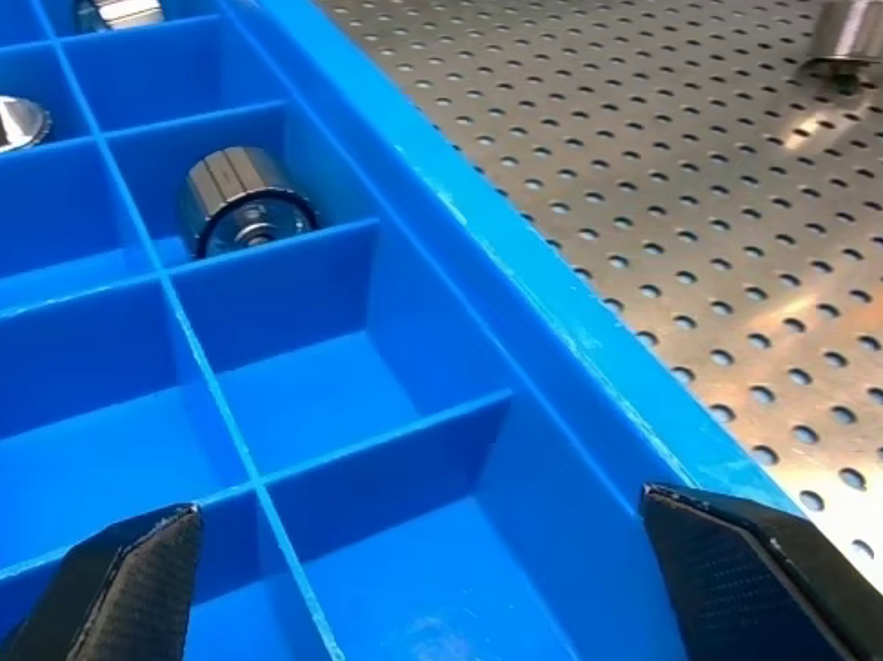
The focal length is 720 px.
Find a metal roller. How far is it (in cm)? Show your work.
Location: (238, 200)
Endpoints: (181, 212), (292, 184)
Apparent size = √((292 - 181)² + (212 - 184)²) = 114 px
True size ≈ 3.0 cm
Depth = focal length × true size / apparent size = 720 × 3.0 / 114 = 18.9 cm
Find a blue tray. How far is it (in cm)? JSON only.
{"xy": [416, 433], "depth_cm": 13.3}
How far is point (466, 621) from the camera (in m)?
0.15
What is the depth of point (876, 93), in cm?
30.4
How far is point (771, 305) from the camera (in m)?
0.22
